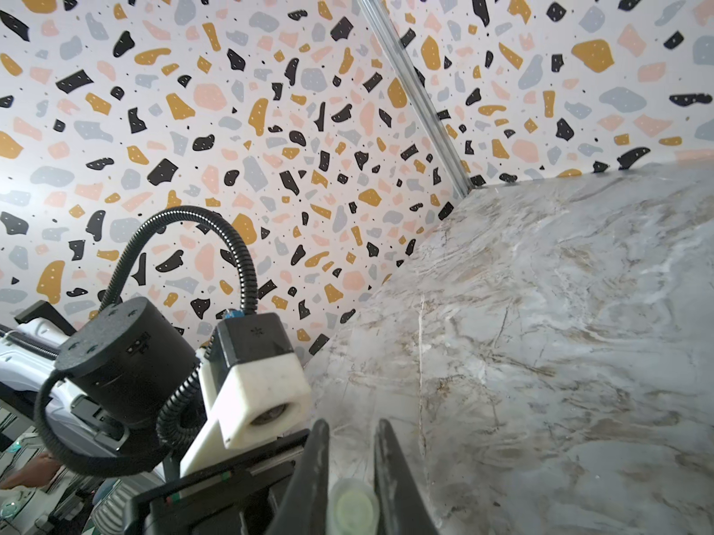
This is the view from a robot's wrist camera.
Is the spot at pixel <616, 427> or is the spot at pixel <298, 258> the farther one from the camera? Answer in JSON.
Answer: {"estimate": "spot at pixel <298, 258>"}
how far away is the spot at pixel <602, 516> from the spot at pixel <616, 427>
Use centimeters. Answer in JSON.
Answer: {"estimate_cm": 7}
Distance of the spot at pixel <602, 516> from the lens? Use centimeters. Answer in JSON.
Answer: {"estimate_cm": 25}
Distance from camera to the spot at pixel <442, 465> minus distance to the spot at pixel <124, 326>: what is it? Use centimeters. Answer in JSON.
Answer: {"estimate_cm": 17}
